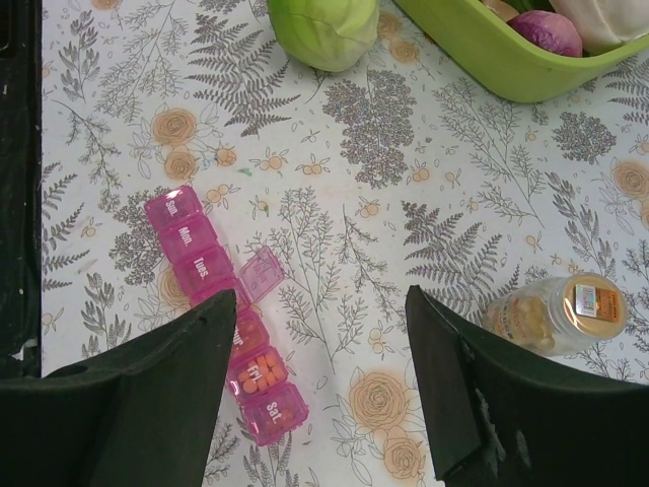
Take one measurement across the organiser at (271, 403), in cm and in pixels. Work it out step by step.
Physical size ≈ 19.6 cm
Edge pixels: (187, 186), (300, 424)
Size in pixels = √((300 - 187)² + (424 - 186)²) = 263 px
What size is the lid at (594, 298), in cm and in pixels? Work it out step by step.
Physical size ≈ 3.7 cm
Edge pixels: (594, 274), (594, 337)
Size in pixels = 337 - 274 = 63 px
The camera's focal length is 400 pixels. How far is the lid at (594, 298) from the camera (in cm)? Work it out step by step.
Depth = focal length × physical size / size in pixels = 400 × 3.7 / 63 = 23.5 cm
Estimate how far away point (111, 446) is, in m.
0.06
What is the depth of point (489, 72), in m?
0.36
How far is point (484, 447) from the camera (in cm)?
7.9
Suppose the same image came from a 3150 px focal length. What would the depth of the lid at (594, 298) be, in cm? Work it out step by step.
Depth = focal length × physical size / size in pixels = 3150 × 3.7 / 63 = 185.0 cm
